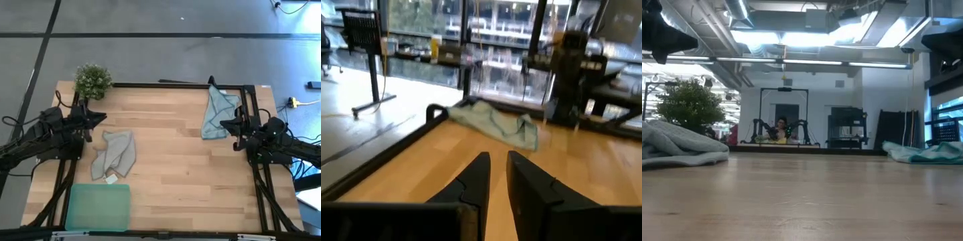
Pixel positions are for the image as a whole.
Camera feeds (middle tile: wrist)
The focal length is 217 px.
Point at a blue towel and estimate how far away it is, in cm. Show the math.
Location: (496, 123)
Edges: (447, 109), (538, 135)
Size in pixels = √((538 - 447)² + (135 - 109)²) = 95 px
Physical size ≈ 29.4 cm
Distance = focal length × physical size / size in pixels = 217 × 29.4 / 95 = 67.2 cm
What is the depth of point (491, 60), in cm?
277.4
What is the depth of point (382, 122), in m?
2.65
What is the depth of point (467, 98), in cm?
83.5
